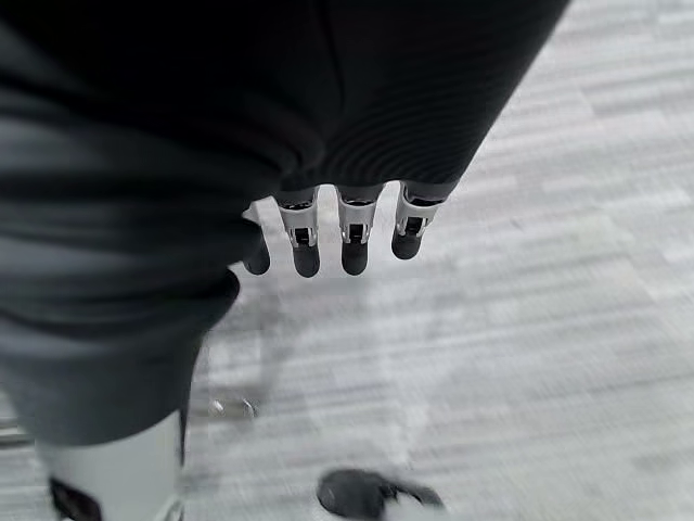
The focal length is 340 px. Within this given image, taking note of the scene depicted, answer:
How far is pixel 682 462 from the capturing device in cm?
50.7

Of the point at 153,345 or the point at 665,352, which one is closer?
the point at 153,345

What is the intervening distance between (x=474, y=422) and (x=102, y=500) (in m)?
0.61

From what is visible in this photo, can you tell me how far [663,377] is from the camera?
54.0cm

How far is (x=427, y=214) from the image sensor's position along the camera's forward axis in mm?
141

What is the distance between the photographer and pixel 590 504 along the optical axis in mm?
517

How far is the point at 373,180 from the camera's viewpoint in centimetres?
9.7

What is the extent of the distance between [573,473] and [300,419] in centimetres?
44.1

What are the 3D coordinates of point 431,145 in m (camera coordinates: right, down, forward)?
(0.023, -0.030, 0.079)

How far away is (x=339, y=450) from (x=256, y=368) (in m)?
0.21

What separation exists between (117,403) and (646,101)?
0.97 metres

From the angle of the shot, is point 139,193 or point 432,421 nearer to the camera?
point 139,193

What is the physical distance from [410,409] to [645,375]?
377mm

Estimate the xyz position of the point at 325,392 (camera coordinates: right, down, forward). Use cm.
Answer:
(-0.8, 20.9, 62.0)

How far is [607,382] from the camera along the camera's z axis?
0.55m

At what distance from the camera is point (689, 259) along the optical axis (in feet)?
1.89

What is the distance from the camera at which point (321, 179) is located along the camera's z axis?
0.300ft

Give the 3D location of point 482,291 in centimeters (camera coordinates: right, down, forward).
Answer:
(27.4, 2.6, 61.8)

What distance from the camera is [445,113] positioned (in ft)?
0.22

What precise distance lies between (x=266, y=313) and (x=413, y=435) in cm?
34.7

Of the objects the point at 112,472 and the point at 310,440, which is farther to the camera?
the point at 310,440
